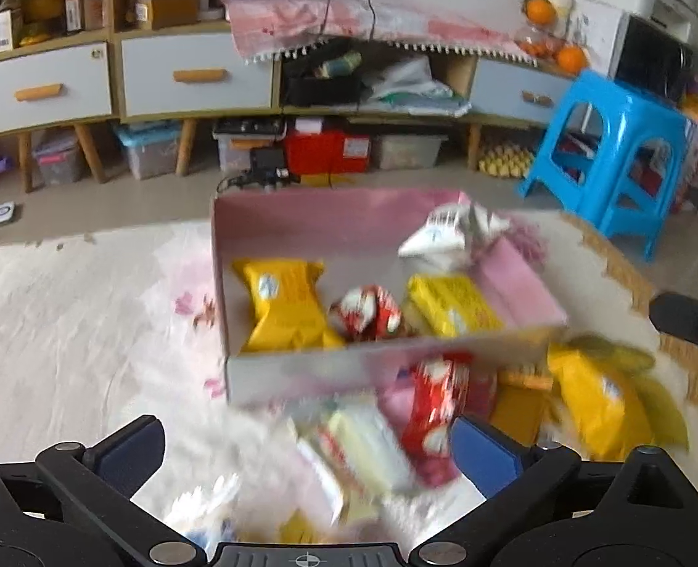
- distance from camera to the long sideboard at column 186, row 79?
- about 0.954 metres
- what depth is the point at column 313, row 134 at
- about 1.163 metres
- Where in the image can you see a pink box?
- column 370, row 370
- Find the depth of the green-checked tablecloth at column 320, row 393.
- I don't see any green-checked tablecloth in this image.
- What distance separates the red-and-white packet at column 367, row 312 from the point at column 209, row 5?
- about 1.109 metres
- Is the yellow packet at column 593, row 399 less than 0.2 metres out from the lens? Return a boolean.
- false
